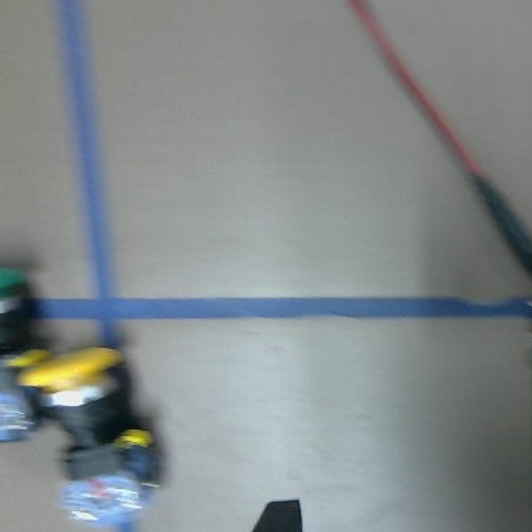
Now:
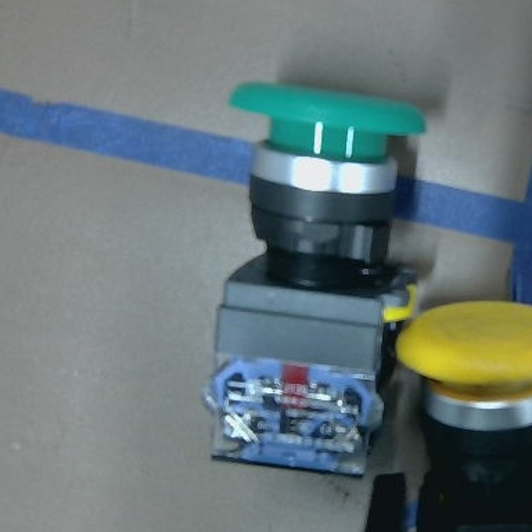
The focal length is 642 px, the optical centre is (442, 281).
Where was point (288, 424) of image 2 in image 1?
out of view
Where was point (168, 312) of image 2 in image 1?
out of view
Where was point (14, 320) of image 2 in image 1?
out of view
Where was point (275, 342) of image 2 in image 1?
out of view
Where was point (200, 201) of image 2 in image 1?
out of view
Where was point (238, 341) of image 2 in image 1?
out of view
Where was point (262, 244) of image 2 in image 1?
out of view
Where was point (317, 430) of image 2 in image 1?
out of view
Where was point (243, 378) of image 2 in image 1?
out of view
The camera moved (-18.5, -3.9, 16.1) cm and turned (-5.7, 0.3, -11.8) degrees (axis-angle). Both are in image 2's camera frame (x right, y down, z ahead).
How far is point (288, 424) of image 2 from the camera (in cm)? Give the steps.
Match in image 1: out of view, so can't triangulate
Depth ≈ 13.2 cm
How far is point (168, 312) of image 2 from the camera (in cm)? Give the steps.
Match in image 1: out of view, so can't triangulate
Depth ≈ 15.7 cm
